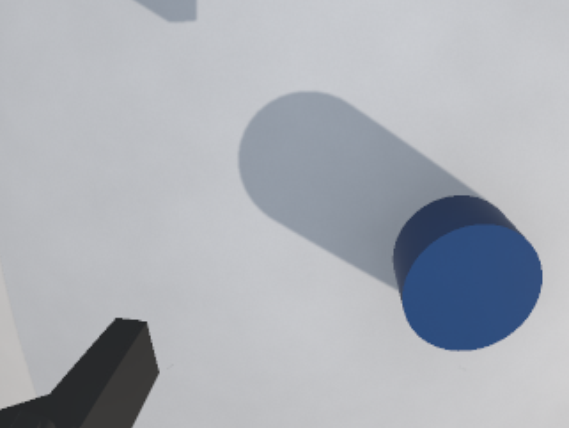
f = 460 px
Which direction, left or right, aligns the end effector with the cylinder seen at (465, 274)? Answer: Right, as far as I can tell.
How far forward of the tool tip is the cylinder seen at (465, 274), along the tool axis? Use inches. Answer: 1.2in in the pointing direction.
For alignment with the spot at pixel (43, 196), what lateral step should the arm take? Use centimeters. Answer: Estimate: 11.3cm to the left.
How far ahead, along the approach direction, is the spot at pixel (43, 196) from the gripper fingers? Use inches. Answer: 2.1in along the approach axis.
